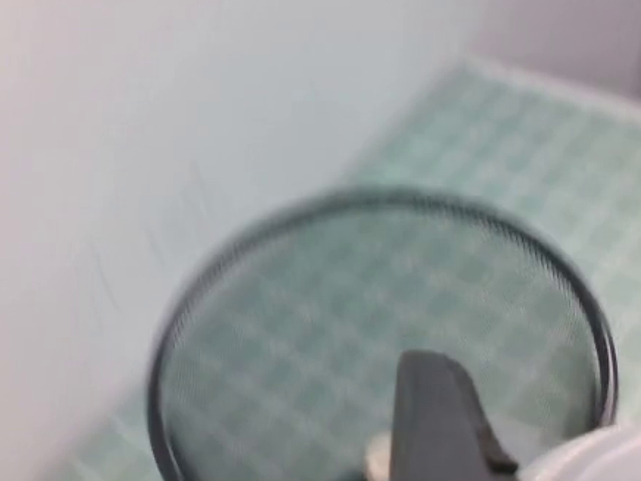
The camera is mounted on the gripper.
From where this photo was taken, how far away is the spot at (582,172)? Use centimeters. about 68.8 cm
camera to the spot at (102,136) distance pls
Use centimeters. about 48.7 cm
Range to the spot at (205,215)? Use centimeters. about 58.2 cm
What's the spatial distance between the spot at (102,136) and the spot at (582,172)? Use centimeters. about 37.7 cm
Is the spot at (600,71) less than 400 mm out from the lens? no
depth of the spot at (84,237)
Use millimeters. about 507 mm
